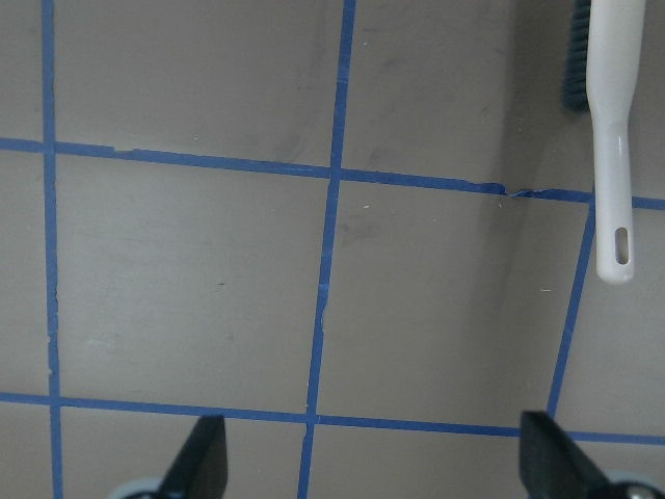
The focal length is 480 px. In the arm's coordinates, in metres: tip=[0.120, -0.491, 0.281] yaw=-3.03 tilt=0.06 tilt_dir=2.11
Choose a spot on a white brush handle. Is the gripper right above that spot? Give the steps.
White brush handle: pixel (617, 20)
Spot straight below the gripper: (340, 266)
Offset right in the image ≈ 0.206 m
Offset up in the image ≈ 0.192 m
Image right, in the arm's axes = (cos(yaw), sin(yaw)) = (cos(-3.03), sin(-3.03)) = (-0.994, -0.111)
Image up, in the arm's axes = (-sin(yaw), cos(yaw)) = (0.111, -0.994)
Move = offset right × image right + offset up × image up = 0.206 × (-0.994, -0.111) + 0.192 × (0.111, -0.994) = (-0.183, -0.214) m
Target = tip + move = (0.120, -0.491) + (-0.183, -0.214) = (-0.063, -0.705) m
Distance to move = √((-0.183)² + (-0.214)²) = 0.282 m
Lined up (within 0.02 m)? 0.282 ≥ 0.02, so no
